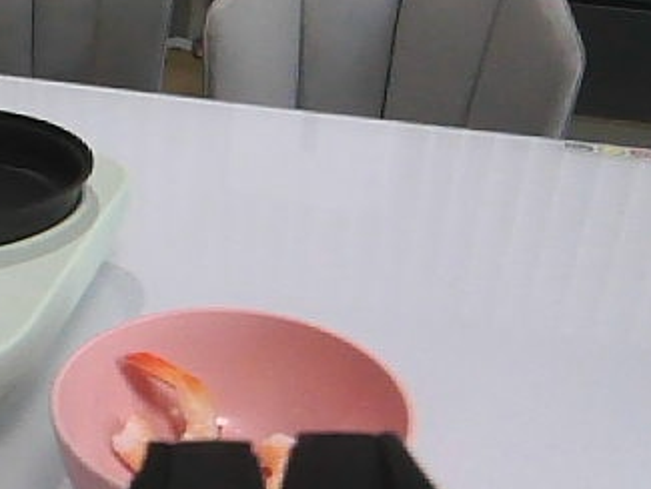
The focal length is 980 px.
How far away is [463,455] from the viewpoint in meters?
0.45

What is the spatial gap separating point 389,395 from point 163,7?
139.6cm

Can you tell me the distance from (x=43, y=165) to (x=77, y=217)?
7.7cm

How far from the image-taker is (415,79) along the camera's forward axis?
133.6 centimetres

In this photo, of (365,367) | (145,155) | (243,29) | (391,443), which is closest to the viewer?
(391,443)

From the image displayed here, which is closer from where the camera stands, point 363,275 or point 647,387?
point 647,387

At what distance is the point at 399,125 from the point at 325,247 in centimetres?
29.3

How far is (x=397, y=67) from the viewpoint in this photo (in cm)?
134.4

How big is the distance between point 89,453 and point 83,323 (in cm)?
16.0

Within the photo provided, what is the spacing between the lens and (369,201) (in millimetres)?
716

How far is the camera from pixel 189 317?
16.08 inches

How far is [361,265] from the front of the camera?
61.5cm

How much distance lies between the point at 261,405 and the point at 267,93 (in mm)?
936

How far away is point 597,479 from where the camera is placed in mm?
443

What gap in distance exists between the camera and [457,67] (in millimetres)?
1308

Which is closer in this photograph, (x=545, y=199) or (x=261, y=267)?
(x=261, y=267)

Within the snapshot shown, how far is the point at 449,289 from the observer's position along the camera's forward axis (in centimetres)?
59.7

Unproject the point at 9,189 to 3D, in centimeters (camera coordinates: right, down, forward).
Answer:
(-16.9, -3.0, 51.8)

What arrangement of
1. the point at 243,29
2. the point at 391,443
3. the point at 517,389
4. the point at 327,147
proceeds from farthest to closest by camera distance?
the point at 243,29
the point at 327,147
the point at 517,389
the point at 391,443

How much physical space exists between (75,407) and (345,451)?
26.7cm

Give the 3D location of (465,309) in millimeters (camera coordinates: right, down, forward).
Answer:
(81, 38, 578)

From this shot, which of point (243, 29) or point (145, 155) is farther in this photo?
point (243, 29)

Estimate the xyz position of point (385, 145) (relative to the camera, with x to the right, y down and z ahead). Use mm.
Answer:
(50, -84, 836)
